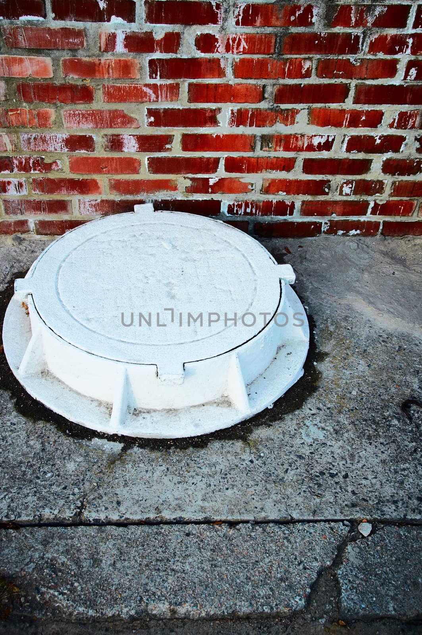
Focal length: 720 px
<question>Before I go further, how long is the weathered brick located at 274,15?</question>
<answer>0.25 meters end to end.</answer>
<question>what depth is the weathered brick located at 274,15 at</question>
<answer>I'd say 2.23 meters.</answer>
